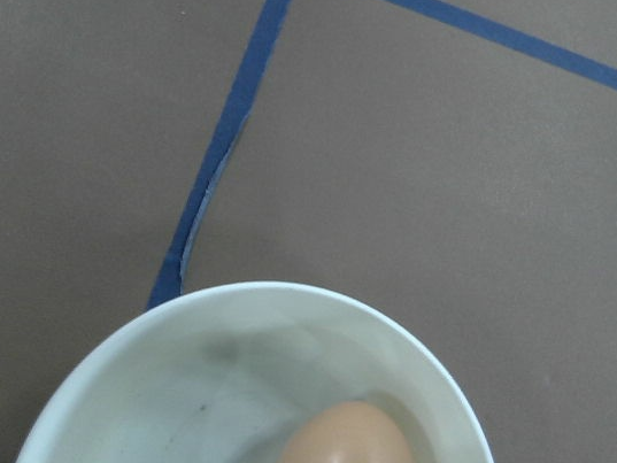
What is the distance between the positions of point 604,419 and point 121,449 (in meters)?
0.17

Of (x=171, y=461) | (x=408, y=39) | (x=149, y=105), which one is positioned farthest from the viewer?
(x=408, y=39)

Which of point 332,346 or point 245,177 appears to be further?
point 245,177

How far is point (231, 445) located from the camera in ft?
0.57

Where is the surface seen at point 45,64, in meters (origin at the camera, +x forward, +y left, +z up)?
(0.193, 0.097, 0.061)

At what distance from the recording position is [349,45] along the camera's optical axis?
0.22 m

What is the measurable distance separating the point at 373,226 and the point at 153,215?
0.08 metres

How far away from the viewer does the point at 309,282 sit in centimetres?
19.3

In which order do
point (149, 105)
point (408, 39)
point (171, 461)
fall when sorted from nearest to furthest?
point (171, 461) < point (149, 105) < point (408, 39)

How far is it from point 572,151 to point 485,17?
69 mm

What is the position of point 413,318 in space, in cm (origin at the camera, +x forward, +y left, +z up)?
(19.7, -3.8, -3.2)

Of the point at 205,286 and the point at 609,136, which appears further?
the point at 609,136

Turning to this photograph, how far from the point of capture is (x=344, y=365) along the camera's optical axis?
0.570 feet

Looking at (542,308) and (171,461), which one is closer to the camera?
(171,461)

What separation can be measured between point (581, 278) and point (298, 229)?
11.4cm

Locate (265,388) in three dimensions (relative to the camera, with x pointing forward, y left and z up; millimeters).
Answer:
(178, 14, -52)

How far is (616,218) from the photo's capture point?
0.22 m

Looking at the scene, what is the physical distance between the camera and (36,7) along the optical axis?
0.20 meters

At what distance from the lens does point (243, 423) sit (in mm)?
177

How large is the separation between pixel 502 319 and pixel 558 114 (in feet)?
0.31

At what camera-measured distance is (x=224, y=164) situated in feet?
0.64

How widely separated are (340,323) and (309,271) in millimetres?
31

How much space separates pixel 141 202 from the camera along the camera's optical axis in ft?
0.62
